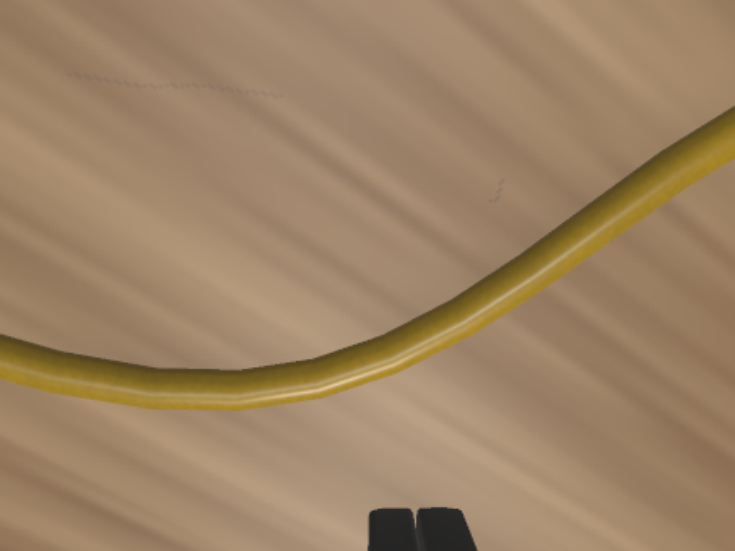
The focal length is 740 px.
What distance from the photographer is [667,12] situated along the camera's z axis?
77mm

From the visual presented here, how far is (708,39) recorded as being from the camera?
0.257ft

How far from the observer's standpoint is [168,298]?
0.279ft

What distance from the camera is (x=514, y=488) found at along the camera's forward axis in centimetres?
10.0

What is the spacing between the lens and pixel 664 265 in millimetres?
88

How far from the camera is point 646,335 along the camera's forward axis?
3.61 inches

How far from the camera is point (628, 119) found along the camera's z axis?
0.081 meters

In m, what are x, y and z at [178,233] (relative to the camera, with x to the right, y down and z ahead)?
(-0.021, -0.005, 0.082)

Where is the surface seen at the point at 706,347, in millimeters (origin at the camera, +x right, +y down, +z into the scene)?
(43, 9, 93)

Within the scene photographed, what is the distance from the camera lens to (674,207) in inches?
3.36

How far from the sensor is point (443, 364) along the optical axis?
9.1 cm

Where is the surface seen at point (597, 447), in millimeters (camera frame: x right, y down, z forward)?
(31, 23, 98)
